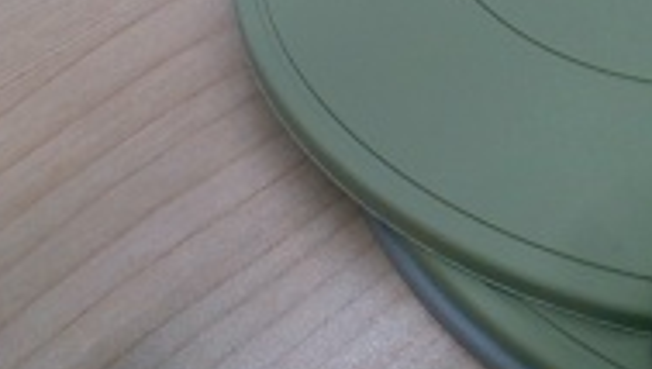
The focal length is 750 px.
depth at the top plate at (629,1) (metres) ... 0.136
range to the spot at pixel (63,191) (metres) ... 0.132
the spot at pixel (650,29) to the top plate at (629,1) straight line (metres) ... 0.007
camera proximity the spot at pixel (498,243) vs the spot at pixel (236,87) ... spot at pixel (498,243)
